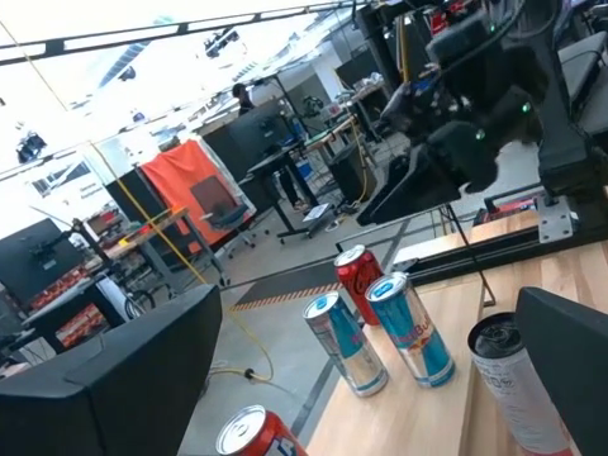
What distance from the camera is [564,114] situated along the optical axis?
55.1 cm

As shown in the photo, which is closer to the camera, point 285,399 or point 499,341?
point 499,341

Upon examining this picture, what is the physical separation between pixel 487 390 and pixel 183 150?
5.49 meters

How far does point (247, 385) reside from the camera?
2.64m

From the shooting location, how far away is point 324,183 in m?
5.57

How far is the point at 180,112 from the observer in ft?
18.57

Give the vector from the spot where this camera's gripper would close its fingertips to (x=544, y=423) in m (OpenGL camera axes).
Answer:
(0.179, -0.141, -0.210)

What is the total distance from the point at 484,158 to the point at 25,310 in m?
3.22

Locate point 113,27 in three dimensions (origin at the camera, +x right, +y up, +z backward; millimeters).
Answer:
(-1701, 1800, -3792)

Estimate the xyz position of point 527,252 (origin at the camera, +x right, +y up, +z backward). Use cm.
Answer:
(37.5, -4.1, -65.9)

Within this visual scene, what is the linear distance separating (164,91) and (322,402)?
188.52 inches

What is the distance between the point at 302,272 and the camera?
3.85 m

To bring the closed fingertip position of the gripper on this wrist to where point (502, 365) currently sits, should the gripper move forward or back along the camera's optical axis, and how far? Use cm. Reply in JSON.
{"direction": "forward", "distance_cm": 20.1}

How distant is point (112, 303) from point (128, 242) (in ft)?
3.08

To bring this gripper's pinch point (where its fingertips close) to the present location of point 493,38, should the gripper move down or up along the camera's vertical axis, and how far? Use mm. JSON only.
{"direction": "up", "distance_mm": 195}

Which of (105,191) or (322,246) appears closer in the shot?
(322,246)

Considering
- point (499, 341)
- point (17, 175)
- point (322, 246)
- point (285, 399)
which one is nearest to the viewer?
point (499, 341)

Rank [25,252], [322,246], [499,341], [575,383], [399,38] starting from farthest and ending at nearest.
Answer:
[322,246], [25,252], [399,38], [499,341], [575,383]

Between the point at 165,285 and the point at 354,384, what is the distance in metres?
4.47

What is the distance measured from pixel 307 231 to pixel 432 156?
440.7 cm

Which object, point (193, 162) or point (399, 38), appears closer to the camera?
point (399, 38)

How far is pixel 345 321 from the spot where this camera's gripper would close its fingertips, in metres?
0.40

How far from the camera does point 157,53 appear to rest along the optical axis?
541.7 cm

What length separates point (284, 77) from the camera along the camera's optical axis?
5.56 m

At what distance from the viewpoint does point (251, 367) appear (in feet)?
9.20

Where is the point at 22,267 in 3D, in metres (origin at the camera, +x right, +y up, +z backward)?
(-1.857, -0.265, -2.823)

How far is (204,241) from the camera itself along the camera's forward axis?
490.9cm
